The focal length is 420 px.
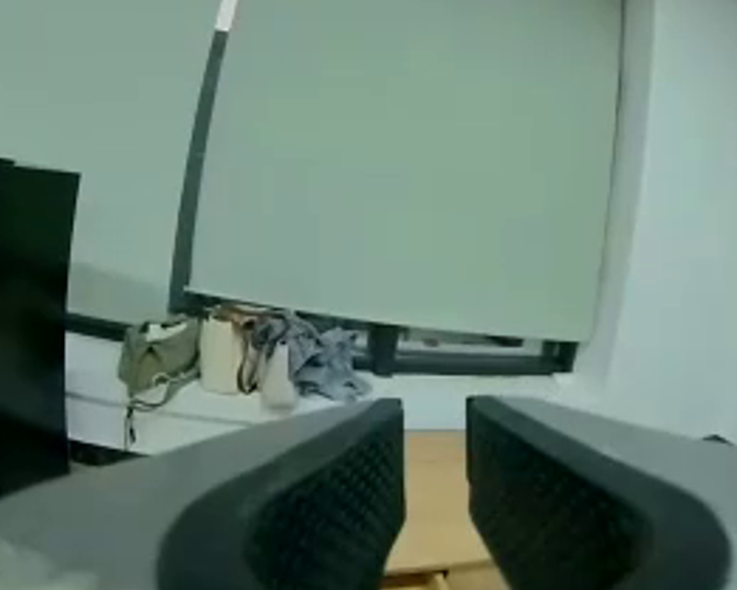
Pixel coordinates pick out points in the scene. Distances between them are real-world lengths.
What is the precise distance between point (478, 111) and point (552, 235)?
613 millimetres

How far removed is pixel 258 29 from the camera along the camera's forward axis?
4.351 ft

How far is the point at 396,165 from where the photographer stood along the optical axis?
1.526 m

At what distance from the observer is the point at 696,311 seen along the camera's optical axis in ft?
5.536

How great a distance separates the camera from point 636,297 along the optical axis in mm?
1603

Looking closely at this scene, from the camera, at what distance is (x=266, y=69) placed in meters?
1.375

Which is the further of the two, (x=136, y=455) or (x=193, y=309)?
(x=193, y=309)

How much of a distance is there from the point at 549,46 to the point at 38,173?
181.3 centimetres

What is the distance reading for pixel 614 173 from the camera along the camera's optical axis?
1619mm

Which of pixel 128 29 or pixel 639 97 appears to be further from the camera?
pixel 639 97

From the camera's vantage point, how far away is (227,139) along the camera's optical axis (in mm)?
1433

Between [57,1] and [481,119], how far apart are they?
5.597 feet

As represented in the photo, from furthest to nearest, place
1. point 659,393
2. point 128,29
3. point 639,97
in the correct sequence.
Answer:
1. point 659,393
2. point 639,97
3. point 128,29

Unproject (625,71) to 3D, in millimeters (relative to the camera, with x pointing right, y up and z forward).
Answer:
(1137, 941, 1487)

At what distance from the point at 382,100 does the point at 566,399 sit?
56.86 inches

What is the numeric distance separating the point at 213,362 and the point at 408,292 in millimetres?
745

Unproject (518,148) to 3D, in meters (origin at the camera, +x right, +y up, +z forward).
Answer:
(0.600, 0.573, 1.560)

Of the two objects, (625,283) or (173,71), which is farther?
(625,283)

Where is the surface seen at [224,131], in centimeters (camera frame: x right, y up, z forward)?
(-53.0, 56.4, 142.4)

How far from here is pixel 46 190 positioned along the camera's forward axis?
0.906 m

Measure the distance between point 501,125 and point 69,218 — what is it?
1503 mm

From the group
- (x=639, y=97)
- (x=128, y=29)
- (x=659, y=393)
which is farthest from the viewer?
(x=659, y=393)

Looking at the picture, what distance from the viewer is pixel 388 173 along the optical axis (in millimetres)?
1531
